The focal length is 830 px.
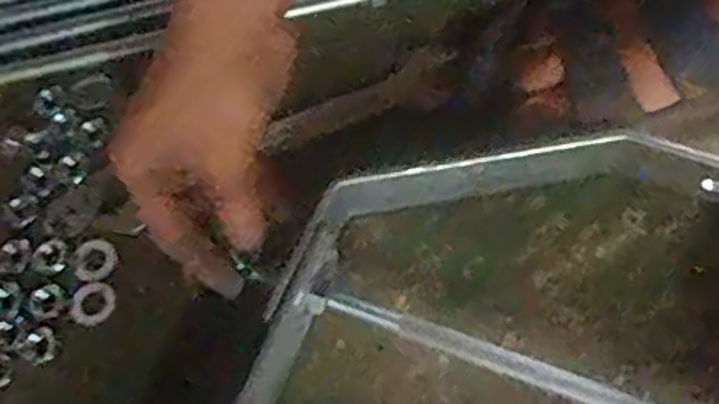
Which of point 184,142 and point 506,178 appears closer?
point 184,142

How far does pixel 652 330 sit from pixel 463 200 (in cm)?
12.6

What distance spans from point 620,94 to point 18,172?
0.349 metres

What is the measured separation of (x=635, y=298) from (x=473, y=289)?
0.293 feet

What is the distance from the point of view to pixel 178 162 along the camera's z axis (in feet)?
1.383

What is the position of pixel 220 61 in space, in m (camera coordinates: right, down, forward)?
(-0.064, -0.067, 0.407)

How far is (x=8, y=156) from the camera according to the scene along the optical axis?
20.54 inches

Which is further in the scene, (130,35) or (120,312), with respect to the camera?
(130,35)

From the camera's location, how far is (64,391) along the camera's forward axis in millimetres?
469

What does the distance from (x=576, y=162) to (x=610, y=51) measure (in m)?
0.066

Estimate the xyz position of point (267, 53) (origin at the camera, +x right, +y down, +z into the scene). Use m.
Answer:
(-0.043, -0.073, 0.416)

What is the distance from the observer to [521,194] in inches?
18.36

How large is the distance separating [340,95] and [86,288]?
0.585ft

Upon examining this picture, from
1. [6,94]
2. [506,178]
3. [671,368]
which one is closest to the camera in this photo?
[671,368]

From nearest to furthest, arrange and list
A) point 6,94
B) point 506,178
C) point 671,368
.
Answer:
point 671,368 < point 506,178 < point 6,94

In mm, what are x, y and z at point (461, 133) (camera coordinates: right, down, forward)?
(60, -40, 474)

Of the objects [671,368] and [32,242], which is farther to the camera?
[32,242]

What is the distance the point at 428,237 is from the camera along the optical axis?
46.6 cm

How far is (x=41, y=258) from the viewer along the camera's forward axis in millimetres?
494

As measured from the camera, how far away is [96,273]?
487 mm

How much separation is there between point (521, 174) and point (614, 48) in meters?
0.088

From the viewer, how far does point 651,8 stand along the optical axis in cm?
44.2

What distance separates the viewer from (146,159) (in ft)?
1.365
